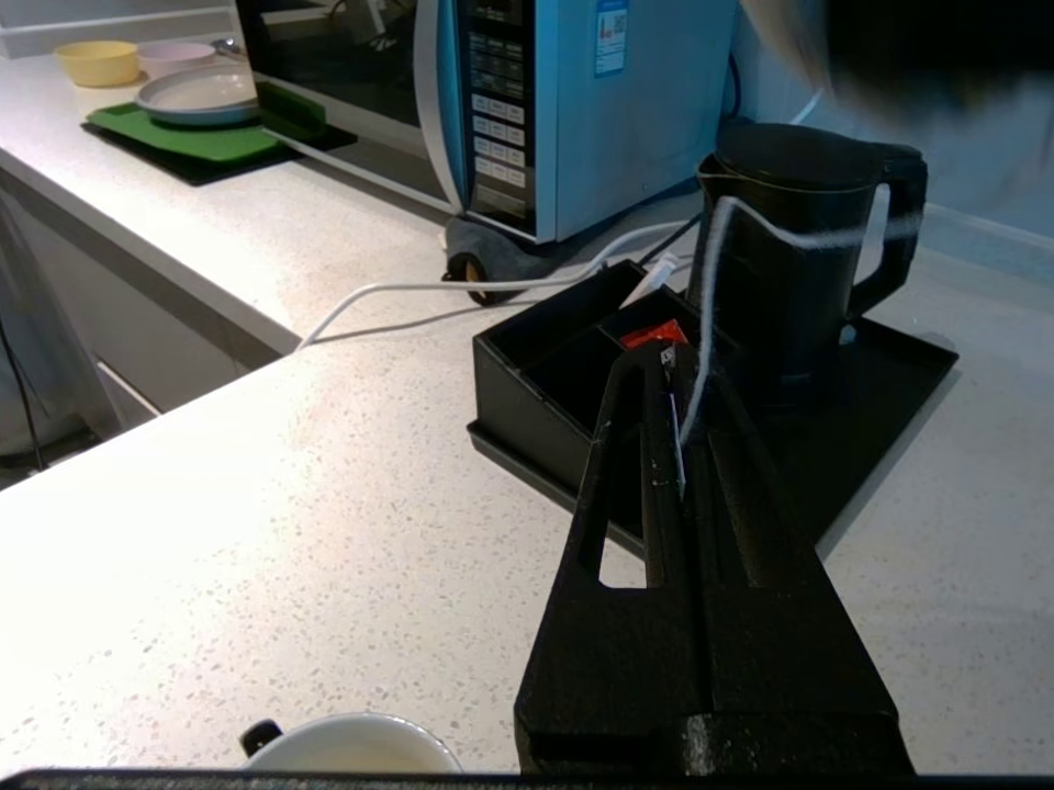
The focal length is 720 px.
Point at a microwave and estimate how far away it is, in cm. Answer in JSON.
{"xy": [523, 111], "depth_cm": 62.6}
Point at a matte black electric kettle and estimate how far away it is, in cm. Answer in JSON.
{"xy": [802, 171], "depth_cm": 47.3}
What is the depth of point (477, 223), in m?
0.733
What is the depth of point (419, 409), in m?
0.545
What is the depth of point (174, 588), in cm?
41.0
